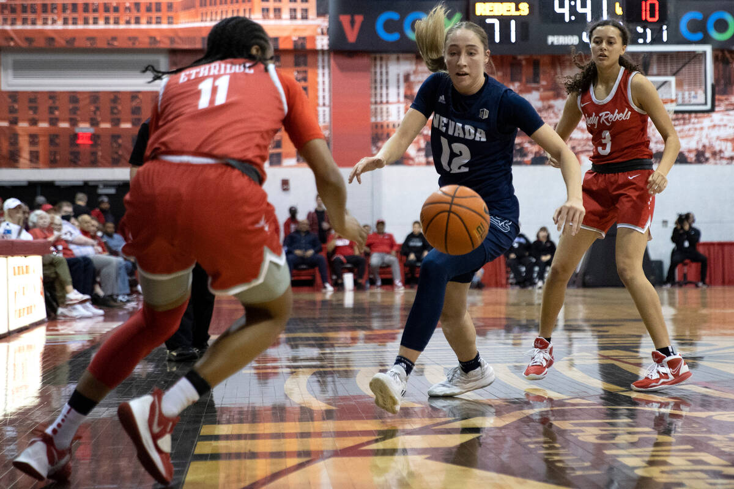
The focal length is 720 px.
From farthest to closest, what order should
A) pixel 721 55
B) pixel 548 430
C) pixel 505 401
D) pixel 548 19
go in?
pixel 721 55, pixel 548 19, pixel 505 401, pixel 548 430

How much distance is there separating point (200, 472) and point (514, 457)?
1.12m

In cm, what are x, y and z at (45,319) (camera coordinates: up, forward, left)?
(-89, 846, 380)

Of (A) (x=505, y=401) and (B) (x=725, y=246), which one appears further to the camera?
(B) (x=725, y=246)

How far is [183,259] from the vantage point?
2395mm

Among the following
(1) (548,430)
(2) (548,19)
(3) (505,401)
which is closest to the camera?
(1) (548,430)

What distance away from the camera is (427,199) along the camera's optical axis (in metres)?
3.36

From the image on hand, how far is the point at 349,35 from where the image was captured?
16984 mm

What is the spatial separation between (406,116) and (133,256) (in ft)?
5.71

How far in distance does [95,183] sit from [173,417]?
1625cm

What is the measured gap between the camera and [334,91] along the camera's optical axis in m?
17.6

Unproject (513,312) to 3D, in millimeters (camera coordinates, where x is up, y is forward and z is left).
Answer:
(-855, 8961, -1836)

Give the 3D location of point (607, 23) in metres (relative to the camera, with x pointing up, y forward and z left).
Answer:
(1.32, 4.27, -1.44)

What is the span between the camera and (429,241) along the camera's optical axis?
338 centimetres

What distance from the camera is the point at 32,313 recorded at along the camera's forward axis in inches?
308

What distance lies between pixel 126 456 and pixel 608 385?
8.57 feet

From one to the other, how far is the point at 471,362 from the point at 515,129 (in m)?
1.24

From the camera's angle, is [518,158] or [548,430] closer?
[548,430]

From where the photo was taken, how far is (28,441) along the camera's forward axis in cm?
296

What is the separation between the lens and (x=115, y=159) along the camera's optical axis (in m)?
17.3

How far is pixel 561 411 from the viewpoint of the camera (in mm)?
3361

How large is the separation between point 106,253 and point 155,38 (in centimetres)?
750

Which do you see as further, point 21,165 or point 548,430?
point 21,165
